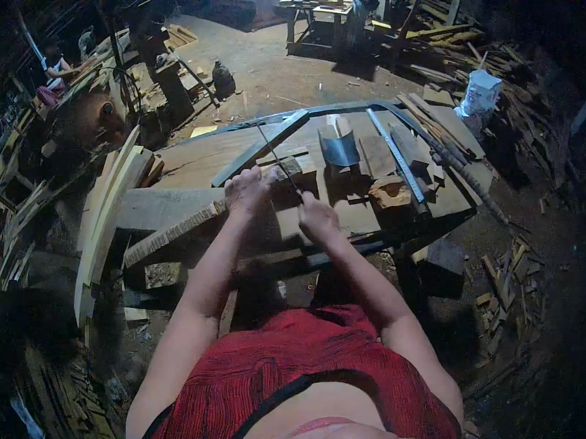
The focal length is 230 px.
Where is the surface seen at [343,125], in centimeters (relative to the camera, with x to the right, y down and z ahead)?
(15.5, -28.8, 63.6)

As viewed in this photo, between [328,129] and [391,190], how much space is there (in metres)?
0.262

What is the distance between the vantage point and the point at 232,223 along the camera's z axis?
39.7 centimetres

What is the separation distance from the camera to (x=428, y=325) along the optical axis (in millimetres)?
980

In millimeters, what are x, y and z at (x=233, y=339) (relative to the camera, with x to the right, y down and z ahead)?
(-74, 151, 247)

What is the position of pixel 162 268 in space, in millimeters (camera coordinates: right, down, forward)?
(-828, 313, 1243)

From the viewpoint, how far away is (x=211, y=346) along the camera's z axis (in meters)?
0.230

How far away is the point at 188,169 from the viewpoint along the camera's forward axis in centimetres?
62.0

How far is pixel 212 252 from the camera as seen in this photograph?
1.164ft

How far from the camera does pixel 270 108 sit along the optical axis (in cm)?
163.0

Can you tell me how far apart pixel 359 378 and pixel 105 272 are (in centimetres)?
70.5

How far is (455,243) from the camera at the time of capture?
1.050m

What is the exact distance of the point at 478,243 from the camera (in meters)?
1.111

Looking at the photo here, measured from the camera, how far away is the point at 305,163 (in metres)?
0.569
